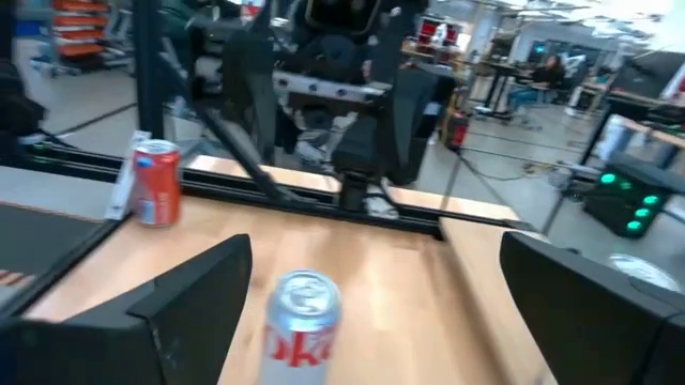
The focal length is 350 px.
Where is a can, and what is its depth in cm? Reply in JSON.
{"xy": [303, 310], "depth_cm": 26.8}
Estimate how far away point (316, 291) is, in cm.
28.1
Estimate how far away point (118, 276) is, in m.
0.430
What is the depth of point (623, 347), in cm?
6.6
